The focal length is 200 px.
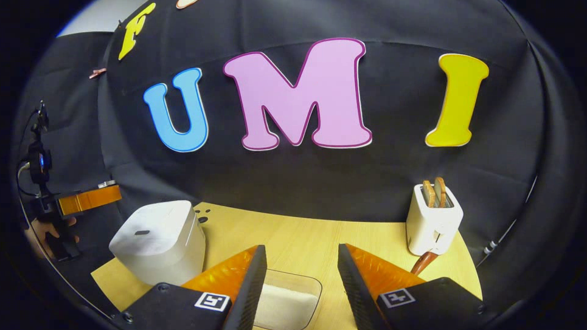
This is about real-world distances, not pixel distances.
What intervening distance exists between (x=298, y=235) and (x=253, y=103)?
0.497m

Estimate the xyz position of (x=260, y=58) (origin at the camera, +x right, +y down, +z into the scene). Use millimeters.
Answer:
(-82, -295, 406)

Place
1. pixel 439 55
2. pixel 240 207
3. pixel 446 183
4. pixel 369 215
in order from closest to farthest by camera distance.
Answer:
pixel 439 55
pixel 446 183
pixel 369 215
pixel 240 207

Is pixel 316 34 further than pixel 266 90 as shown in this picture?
No

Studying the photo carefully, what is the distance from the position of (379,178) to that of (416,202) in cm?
14.1

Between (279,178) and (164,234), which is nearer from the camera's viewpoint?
(164,234)

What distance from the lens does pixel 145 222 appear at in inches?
16.47

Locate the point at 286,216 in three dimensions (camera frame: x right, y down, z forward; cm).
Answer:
(-2.7, 22.9, 74.5)

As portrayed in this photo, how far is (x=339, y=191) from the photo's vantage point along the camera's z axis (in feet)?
1.961

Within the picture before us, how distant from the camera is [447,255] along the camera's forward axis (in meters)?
0.362

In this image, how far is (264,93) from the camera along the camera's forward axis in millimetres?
455

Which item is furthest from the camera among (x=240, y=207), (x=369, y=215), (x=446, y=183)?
(x=240, y=207)

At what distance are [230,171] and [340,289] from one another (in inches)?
21.13

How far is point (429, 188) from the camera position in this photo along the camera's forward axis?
0.452m

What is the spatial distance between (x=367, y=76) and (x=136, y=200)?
1113mm

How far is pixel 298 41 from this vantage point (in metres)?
0.366

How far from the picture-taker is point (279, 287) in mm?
384

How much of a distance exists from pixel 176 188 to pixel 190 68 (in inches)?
24.77

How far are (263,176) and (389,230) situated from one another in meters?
0.477

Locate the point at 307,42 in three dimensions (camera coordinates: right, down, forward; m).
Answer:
(0.032, -0.319, 0.364)

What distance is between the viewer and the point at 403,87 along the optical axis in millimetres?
371

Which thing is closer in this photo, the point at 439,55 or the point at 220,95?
the point at 439,55

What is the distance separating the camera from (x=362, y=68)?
14.66 inches
